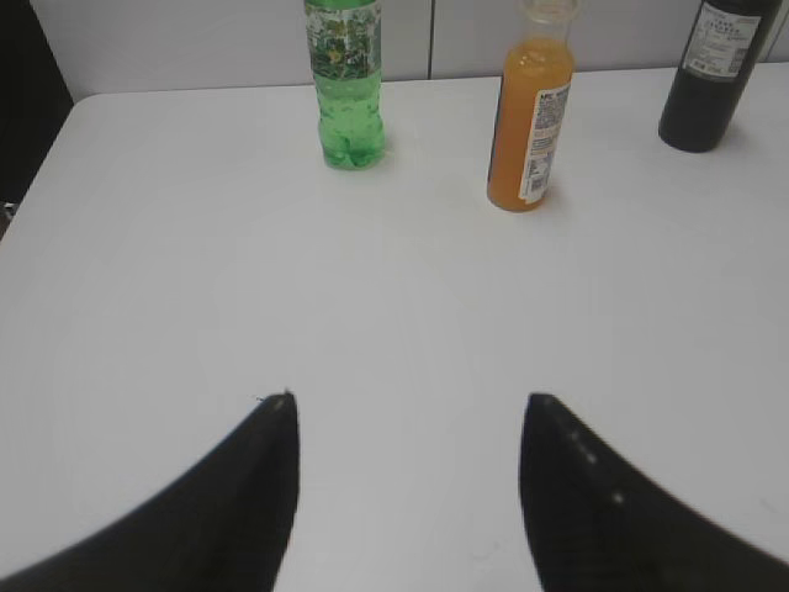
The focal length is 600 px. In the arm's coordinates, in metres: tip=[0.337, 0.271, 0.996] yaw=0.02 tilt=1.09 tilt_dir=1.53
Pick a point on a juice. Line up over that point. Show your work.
Juice: at (528, 130)
Going straight down, the gripper lands: below the picture
Error right in the picture ~ 0.110 m
Error up in the picture ~ 0.335 m
Picture right, in the arm's axes = (cos(yaw), sin(yaw)) = (cos(0.02), sin(0.02)) = (1.000, 0.020)
Picture up, in the arm's axes = (-sin(yaw), cos(yaw)) = (-0.020, 1.000)
Move = error right * picture right + error up * picture up = 0.110 * (1.000, 0.020) + 0.335 * (-0.020, 1.000) = (0.103, 0.337) m
Goal = tip + move = (0.337, 0.271) + (0.103, 0.337) = (0.440, 0.608) m
Distance to move = sqrt(0.103**2 + 0.337**2) = 0.352 m
Lined up before moving (within 0.02 m)? 0.352 >= 0.02, so no
